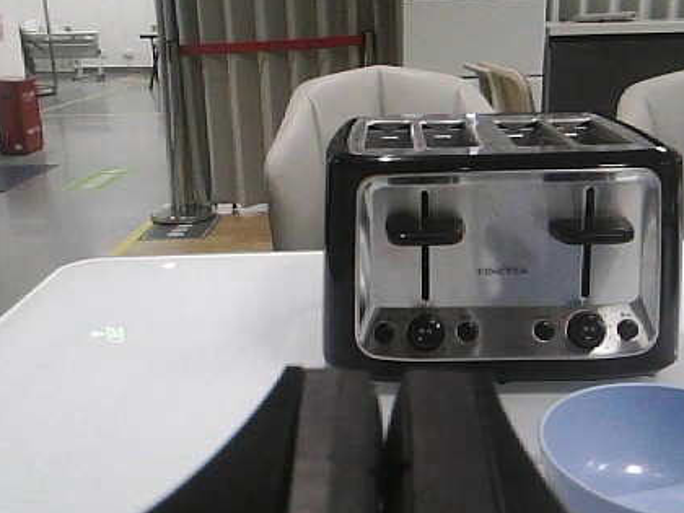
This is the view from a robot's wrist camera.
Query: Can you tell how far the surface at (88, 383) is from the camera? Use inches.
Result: 25.1 in
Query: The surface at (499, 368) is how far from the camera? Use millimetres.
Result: 575 mm
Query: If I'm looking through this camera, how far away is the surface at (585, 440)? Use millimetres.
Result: 456 mm
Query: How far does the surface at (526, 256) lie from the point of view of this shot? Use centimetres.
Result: 56.0 cm
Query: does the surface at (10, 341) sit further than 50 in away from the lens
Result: no
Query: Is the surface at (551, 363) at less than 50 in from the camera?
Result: yes
